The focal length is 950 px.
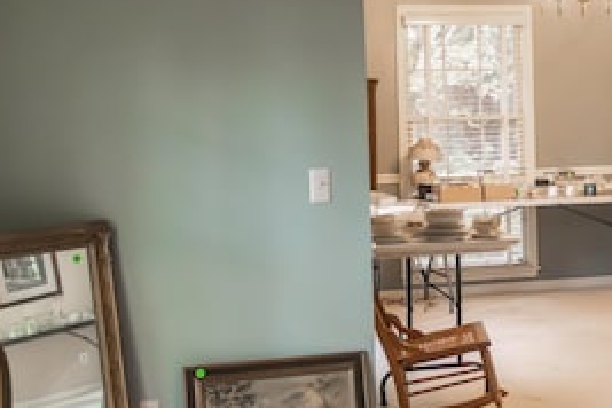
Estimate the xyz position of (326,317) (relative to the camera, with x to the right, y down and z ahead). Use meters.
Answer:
(0.08, 0.42, 3.55)

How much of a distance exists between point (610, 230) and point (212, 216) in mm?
4787

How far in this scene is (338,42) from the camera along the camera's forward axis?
3456 millimetres

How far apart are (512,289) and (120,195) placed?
4505 mm

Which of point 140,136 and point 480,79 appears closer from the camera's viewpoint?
point 140,136

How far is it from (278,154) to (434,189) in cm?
356

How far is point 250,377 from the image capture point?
11.4 ft

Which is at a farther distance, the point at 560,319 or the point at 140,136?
the point at 560,319

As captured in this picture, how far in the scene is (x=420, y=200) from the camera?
262 inches

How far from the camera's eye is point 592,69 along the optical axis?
7.32 metres

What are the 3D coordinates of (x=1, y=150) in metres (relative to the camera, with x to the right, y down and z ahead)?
(-1.02, -0.19, 3.35)

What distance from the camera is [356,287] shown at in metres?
3.55

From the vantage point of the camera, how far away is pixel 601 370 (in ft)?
16.6

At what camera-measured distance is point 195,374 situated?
3430 millimetres

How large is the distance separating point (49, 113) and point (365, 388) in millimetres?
1485

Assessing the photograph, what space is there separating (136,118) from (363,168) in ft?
2.72

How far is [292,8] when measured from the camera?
11.2 ft

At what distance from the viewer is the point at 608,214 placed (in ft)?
24.0

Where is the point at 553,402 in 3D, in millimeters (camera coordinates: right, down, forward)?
(1208, 965, 4576)

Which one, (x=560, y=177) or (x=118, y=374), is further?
(x=560, y=177)

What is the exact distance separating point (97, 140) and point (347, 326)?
1118 millimetres
